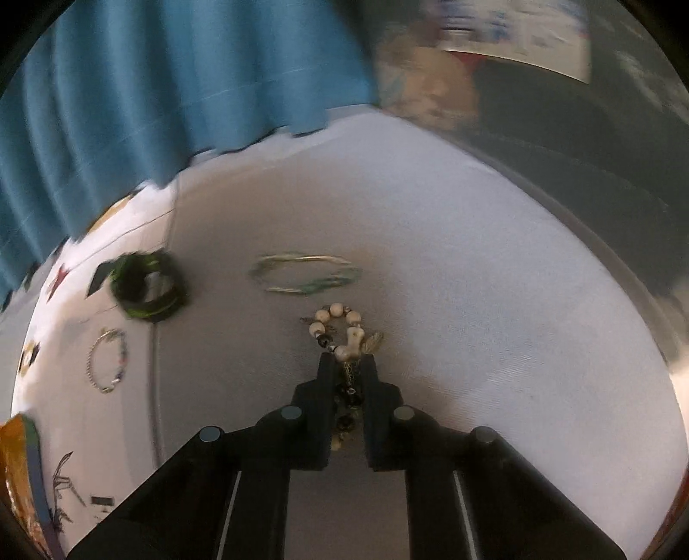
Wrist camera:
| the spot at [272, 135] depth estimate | 315 millimeters |
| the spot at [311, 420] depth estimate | 77 millimeters |
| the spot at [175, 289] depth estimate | 151 millimeters |
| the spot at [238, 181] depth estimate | 265 millimeters |
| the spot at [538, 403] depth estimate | 99 millimeters |
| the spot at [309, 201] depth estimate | 219 millimeters |
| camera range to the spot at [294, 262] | 176 millimeters |
